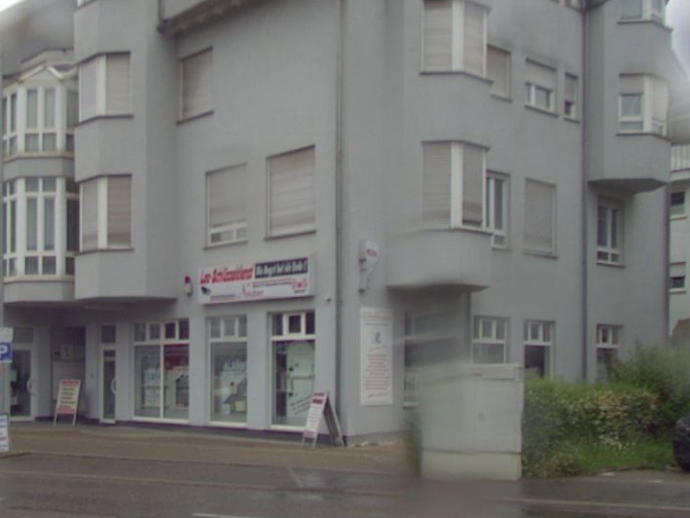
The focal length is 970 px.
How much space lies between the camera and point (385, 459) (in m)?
17.9

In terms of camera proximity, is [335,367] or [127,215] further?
[127,215]

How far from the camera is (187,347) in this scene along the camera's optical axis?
74.0ft

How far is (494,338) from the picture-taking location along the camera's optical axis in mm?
23179

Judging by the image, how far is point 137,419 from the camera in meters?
24.0

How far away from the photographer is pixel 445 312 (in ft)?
70.8

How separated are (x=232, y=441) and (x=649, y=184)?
12500mm

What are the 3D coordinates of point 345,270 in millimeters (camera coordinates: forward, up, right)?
(19361, -216, -17)

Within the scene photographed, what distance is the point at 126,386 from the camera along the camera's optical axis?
23.9m

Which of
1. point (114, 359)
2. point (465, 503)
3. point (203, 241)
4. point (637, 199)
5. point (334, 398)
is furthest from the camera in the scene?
point (637, 199)

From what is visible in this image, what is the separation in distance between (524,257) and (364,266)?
19.1ft

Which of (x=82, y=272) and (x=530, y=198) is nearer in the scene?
(x=82, y=272)

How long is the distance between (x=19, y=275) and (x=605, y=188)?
49.2 feet

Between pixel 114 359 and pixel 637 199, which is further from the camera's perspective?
pixel 637 199

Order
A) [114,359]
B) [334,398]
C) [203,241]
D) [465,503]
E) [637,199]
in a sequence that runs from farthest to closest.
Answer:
[637,199], [114,359], [203,241], [334,398], [465,503]

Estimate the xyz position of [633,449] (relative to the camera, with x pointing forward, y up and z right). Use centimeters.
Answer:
(1633, -297, 448)

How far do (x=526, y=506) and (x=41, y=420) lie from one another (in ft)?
56.1

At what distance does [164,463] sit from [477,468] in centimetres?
600

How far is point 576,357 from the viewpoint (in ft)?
83.8

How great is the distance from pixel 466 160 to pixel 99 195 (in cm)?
823

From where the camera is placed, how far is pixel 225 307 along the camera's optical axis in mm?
21365

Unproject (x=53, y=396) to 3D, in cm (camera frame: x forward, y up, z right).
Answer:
(2575, -362, -800)

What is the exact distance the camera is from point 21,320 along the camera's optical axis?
2518 cm
